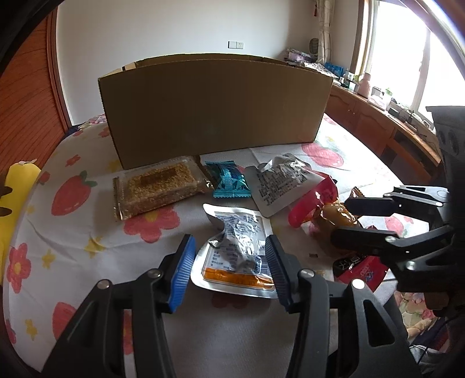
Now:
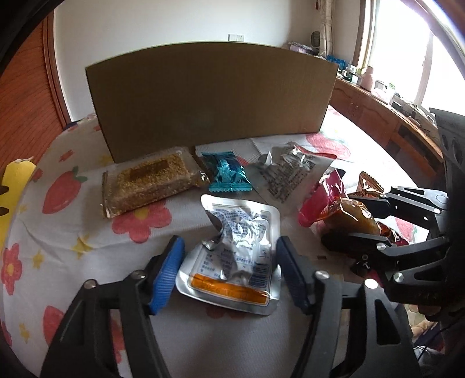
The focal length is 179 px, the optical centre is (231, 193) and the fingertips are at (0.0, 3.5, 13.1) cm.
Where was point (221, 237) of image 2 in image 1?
[225, 235]
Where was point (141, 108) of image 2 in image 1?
[150, 120]
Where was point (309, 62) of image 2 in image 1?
[306, 77]
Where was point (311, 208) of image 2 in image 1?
[300, 211]
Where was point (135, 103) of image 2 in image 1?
[145, 114]
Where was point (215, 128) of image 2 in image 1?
[218, 139]
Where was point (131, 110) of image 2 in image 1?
[141, 121]
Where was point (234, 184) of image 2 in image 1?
[236, 190]
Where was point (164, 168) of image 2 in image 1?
[173, 176]
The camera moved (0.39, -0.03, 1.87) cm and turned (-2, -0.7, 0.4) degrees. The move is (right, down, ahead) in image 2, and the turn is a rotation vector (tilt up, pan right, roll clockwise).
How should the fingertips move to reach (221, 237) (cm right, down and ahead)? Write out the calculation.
Same point in image 1: (225, 235)
Lens distortion: small
Corrected for the turn = (225, 235) rotated by (2, 0.7, -0.4) degrees = (227, 228)
Shift in y = 228 - 237 = -9 px, too small to triangulate
Estimated depth ≈ 10.8 cm
Right of the camera = (x - centre x) × depth / focal length = (221 - 231) × 10.8 / 179 = -0.6 cm
Down from the camera = (y - centre y) × depth / focal length = (237 - 193) × 10.8 / 179 = 2.7 cm
From the fingertips = (right, down, depth) - fingertips = (-0.6, 2.7, 10.8) - (0.0, 3.5, 13.1) = (-0.6, -0.8, -2.3) cm
Between the fingers? maybe
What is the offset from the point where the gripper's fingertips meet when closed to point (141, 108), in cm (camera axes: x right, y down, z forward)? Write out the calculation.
Same point in image 1: (150, 120)
Lens distortion: too large to triangulate
Estimated depth ≈ 14.6 cm
Right of the camera ≈ -8.9 cm
Down from the camera ≈ -8.3 cm
From the fingertips = (right, down, depth) - fingertips = (-8.9, -8.3, 14.6) - (0.0, 3.5, 13.1) = (-8.9, -11.8, 1.5) cm
Between the fingers? no
